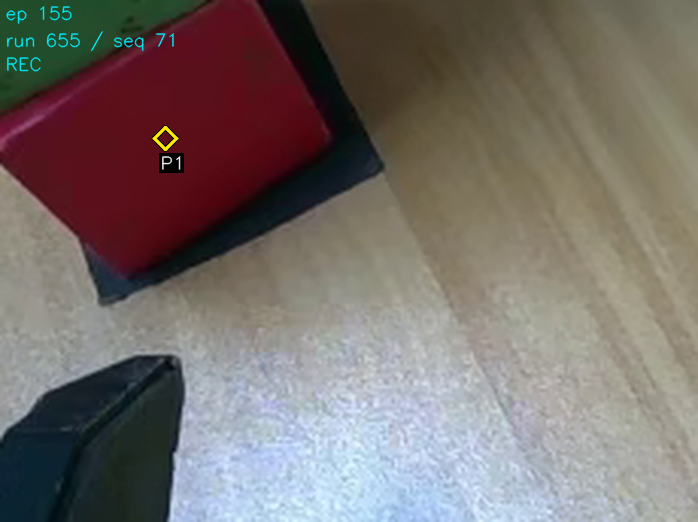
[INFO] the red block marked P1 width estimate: 0.04 m
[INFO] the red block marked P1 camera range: 0.17 m
